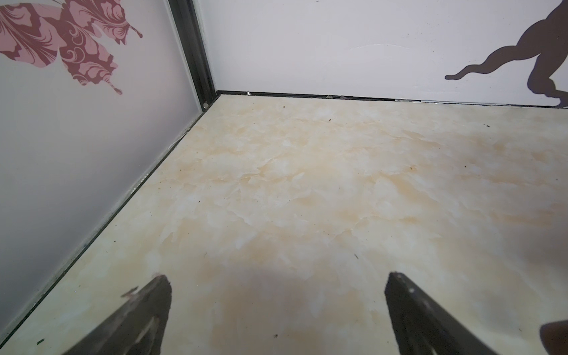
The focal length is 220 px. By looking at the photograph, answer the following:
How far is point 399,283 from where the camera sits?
9.0cm

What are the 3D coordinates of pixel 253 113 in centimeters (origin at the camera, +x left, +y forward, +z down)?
(5.5, 38.8, -10.7)

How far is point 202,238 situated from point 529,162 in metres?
0.380

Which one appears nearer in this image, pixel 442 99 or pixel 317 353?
pixel 317 353

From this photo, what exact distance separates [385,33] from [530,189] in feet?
0.925

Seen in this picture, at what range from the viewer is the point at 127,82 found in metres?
0.311

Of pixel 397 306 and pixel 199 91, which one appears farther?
pixel 199 91

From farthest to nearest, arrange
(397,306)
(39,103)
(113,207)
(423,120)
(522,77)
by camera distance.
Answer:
1. (522,77)
2. (423,120)
3. (113,207)
4. (39,103)
5. (397,306)

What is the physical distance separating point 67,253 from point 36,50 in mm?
213

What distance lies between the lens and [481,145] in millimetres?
296

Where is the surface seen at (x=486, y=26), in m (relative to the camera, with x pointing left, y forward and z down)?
(-0.311, 0.337, -0.217)

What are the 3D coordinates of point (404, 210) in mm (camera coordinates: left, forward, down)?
(-124, 236, 31)

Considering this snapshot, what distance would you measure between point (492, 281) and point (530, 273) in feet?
0.104

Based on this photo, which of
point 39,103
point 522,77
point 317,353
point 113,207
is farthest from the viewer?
point 522,77

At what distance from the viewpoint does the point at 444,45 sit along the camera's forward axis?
361 millimetres

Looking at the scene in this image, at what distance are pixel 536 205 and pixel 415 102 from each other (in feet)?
0.680

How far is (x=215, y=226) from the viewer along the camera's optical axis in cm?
23.5

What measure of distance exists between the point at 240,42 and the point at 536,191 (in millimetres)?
469

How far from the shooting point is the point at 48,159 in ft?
0.771

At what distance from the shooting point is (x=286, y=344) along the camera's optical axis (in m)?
0.166

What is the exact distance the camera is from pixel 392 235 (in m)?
0.218

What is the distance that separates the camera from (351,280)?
0.193 meters

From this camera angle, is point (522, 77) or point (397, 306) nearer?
point (397, 306)
